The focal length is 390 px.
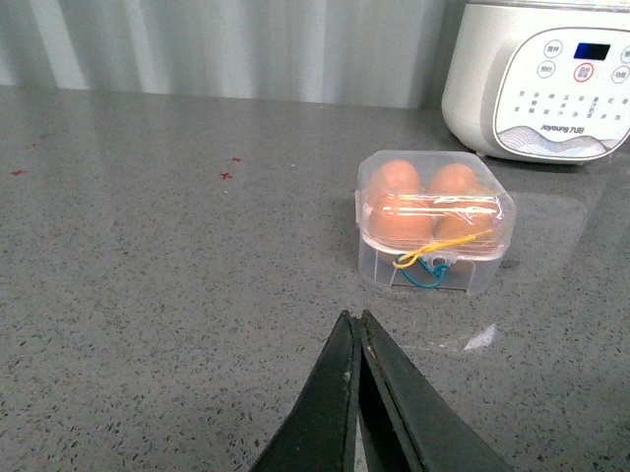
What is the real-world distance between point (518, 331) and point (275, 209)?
0.712 feet

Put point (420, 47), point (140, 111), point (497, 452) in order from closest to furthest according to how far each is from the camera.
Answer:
point (497, 452), point (140, 111), point (420, 47)

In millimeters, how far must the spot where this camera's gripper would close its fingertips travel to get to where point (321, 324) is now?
140

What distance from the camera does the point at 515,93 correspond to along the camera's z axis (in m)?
0.420

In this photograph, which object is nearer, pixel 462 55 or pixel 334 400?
pixel 334 400

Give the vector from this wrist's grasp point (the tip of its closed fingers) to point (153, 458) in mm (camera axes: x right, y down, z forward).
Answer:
(-78, 72, 66)

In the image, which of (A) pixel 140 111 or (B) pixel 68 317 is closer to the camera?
(B) pixel 68 317

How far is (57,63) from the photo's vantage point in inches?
27.23

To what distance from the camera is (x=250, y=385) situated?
200 millimetres

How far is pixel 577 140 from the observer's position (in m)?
0.435

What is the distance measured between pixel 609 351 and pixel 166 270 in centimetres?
28.6

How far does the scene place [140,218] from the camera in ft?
1.094

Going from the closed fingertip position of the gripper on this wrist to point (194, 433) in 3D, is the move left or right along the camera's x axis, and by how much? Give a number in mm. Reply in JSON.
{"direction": "left", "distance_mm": 64}

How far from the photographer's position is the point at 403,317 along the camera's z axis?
9.74 inches

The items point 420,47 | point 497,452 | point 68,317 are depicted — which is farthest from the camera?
point 420,47

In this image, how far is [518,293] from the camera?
0.274 metres

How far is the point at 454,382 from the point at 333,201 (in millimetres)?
212

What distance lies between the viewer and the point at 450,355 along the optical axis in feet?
0.732

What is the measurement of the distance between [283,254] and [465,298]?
134mm

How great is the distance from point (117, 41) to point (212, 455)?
72.6cm

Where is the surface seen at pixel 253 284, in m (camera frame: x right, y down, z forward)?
(-0.041, 0.029, 0.267)

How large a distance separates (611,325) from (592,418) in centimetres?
8.4

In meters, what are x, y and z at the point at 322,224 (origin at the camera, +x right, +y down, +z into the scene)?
(0.007, -0.015, 0.340)

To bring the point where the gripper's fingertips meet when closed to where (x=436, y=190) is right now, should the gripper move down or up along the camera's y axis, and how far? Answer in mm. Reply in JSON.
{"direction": "up", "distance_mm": 59}

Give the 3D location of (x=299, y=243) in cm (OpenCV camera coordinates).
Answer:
(-1.1, 0.1, 31.2)

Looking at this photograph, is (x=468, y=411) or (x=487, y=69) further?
(x=487, y=69)

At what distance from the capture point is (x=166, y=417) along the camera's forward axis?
184 mm
